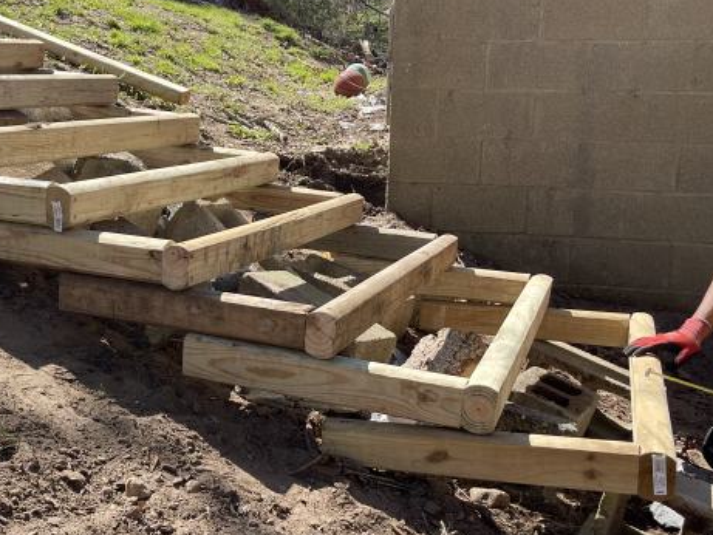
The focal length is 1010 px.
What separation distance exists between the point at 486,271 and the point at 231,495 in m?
2.25

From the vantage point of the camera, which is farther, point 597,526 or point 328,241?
point 328,241

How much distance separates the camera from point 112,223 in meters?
4.26

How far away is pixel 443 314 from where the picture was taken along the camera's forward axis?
5.17m

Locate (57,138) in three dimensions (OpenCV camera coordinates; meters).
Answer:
(-1.37, -0.60, 4.54)

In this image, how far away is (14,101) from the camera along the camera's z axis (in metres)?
5.14

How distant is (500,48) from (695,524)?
129 inches

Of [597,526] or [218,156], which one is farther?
[218,156]

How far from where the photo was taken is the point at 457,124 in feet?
20.1

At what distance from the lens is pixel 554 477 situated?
136 inches

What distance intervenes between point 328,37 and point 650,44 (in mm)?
14682

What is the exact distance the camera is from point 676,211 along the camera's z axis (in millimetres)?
6120

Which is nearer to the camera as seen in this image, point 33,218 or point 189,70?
point 33,218

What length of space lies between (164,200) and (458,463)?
71.9 inches

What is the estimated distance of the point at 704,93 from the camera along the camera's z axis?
593 cm

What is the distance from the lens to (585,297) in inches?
247

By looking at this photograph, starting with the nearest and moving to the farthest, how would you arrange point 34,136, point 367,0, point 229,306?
point 229,306
point 34,136
point 367,0

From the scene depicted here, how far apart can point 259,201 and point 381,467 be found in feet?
7.88

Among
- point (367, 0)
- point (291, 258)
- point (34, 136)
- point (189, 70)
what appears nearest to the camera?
point (34, 136)

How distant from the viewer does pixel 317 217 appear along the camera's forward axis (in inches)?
191

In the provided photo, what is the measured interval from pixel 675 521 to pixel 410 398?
4.40ft

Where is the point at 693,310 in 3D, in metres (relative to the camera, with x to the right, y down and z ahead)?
(1.98, 0.26, 6.27)

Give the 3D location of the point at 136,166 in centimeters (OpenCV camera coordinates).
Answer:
(-118, -55, 538)
